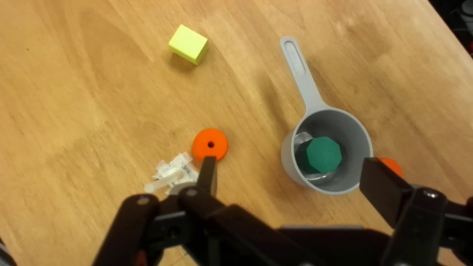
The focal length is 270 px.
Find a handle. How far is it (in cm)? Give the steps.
Position in the image: (314, 102)
Edges: (289, 36), (317, 111)
Span in pixels = √((317 - 289)² + (111 - 36)²) = 80 px
Physical span ≈ 8.5 cm
Depth = focal length × physical span / span in pixels = 270 × 8.5 / 80 = 28.7 cm
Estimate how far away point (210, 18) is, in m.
0.335
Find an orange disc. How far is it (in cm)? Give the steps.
Position in the image: (211, 142)
Edges: (192, 146), (227, 143)
Span in pixels = √((227 - 192)² + (146 - 143)²) = 35 px
Physical span ≈ 3.8 cm
Depth = focal length × physical span / span in pixels = 270 × 3.8 / 35 = 29.3 cm
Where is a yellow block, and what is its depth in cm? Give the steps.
Position in the image: (187, 43)
Edges: (182, 56), (195, 32)
Span in pixels = √((195 - 182)² + (56 - 32)²) = 27 px
Physical span ≈ 3.0 cm
Depth = focal length × physical span / span in pixels = 270 × 3.0 / 27 = 30.0 cm
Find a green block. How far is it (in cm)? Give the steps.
Position in the image: (317, 152)
Edges: (313, 138), (322, 173)
Span in pixels = √((322 - 313)² + (173 - 138)²) = 36 px
Physical span ≈ 3.7 cm
Depth = focal length × physical span / span in pixels = 270 × 3.7 / 36 = 27.8 cm
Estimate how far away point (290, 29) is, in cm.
34.9
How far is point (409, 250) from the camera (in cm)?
7.5
